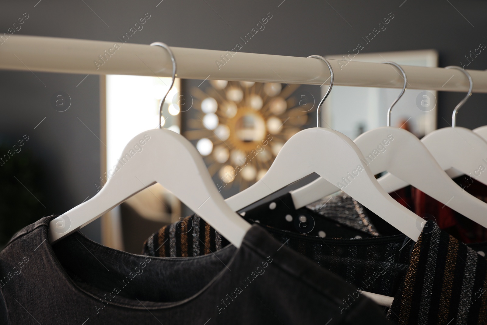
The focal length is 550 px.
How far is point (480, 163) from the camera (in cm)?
96.8
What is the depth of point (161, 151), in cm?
72.4
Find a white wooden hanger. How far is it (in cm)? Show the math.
Pixel: (334, 170)
Edge pixels: (284, 147), (420, 231)
Apparent span = √((420 − 284)² + (231 − 147)²) = 160 px
Actual span ≈ 23.6 cm
Depth = focal length × actual span ÷ apparent span = 550 × 23.6 ÷ 160 = 81.1 cm
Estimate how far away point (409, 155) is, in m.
0.907
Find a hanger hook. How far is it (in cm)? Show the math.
Pixel: (174, 77)
Edge pixels: (160, 127), (167, 46)
Apparent span = √((167 − 160)² + (127 − 46)²) = 81 px
Actual span ≈ 11.1 cm
Depth = focal length × actual span ÷ apparent span = 550 × 11.1 ÷ 81 = 75.4 cm
